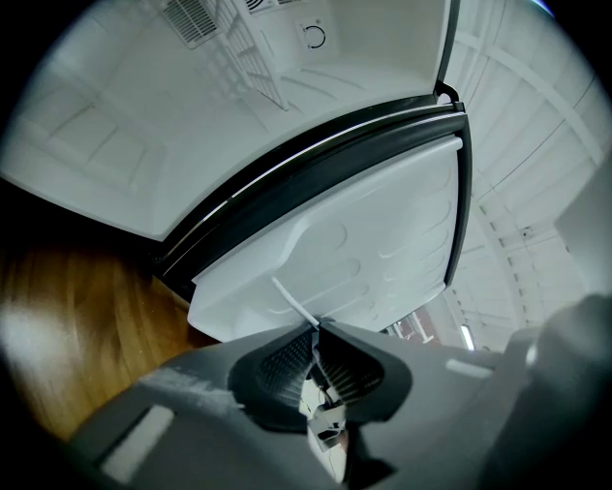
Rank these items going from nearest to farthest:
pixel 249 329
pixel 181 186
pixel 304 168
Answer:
pixel 304 168
pixel 181 186
pixel 249 329

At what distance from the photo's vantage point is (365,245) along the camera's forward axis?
6.91 inches

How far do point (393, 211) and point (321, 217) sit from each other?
3.88 inches

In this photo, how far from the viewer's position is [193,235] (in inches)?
5.24

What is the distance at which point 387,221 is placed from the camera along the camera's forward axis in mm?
163

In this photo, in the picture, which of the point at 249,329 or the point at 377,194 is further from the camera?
the point at 249,329

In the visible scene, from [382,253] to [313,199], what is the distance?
0.129m

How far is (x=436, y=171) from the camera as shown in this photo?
136 millimetres

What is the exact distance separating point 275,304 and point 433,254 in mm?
290

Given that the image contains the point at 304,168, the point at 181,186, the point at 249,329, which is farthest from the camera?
the point at 249,329

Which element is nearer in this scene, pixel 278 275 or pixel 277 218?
pixel 277 218

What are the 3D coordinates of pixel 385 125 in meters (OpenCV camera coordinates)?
(0.072, -0.110, 0.102)

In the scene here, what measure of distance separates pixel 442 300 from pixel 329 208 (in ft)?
12.184

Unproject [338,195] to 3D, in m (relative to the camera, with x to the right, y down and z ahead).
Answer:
(0.028, -0.043, 0.121)

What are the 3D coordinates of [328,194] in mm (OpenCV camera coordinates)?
(20, -45, 125)

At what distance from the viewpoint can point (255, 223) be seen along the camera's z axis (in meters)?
0.130

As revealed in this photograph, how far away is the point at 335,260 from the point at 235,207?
0.415 feet

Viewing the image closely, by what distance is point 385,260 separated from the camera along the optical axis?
19.7cm

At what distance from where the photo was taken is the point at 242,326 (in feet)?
0.560

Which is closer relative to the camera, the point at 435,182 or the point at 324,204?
the point at 324,204

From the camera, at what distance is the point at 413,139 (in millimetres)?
105

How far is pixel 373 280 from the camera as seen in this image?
0.702 feet

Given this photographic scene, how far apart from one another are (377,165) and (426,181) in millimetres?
87
